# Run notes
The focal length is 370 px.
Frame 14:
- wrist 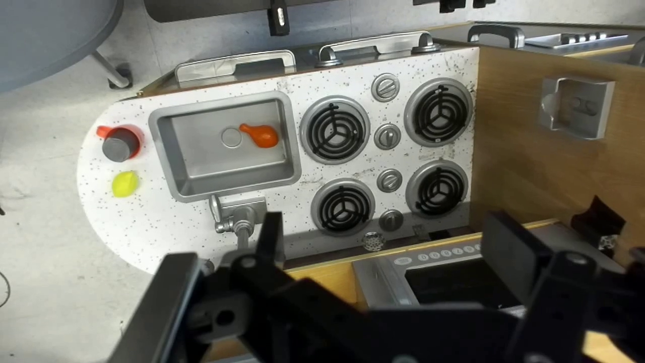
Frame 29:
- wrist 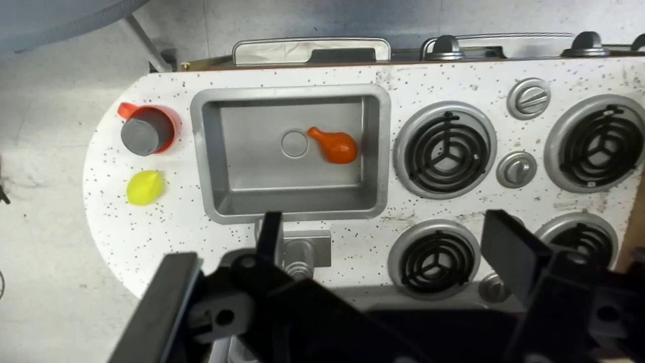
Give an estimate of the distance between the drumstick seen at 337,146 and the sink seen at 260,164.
Roughly 5.1 inches.
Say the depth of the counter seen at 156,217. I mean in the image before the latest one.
Roughly 28.9 inches.
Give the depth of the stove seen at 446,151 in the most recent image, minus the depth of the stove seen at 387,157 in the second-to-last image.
-9.8 inches.
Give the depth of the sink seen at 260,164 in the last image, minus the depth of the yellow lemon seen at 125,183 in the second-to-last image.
-4.9 inches.
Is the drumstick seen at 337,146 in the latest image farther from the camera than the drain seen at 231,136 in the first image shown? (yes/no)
No.
